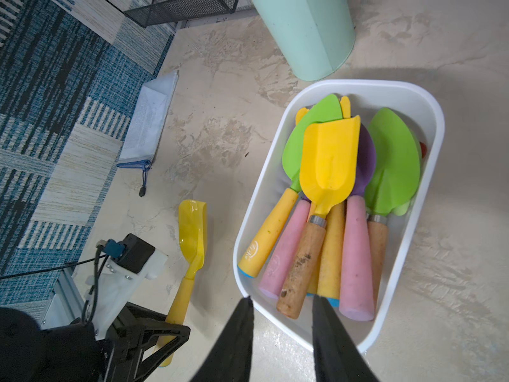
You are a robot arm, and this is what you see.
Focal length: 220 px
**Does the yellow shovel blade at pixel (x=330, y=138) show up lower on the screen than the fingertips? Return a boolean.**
false

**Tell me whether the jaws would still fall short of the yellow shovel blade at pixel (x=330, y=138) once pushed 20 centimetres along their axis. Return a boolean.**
false

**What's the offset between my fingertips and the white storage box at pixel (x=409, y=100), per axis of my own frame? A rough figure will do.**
12 centimetres right; 7 centimetres up; 16 centimetres forward

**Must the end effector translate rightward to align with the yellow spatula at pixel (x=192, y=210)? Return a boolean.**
false

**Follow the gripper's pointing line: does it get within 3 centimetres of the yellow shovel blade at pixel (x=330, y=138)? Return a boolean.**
false

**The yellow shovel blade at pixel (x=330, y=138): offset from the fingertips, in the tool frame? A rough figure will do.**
5 centimetres right; 3 centimetres up; 17 centimetres forward

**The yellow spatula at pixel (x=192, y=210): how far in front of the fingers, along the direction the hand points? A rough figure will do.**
21 centimetres

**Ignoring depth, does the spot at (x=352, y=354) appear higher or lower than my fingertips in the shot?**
lower

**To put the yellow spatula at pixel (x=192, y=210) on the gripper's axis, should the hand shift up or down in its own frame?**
down

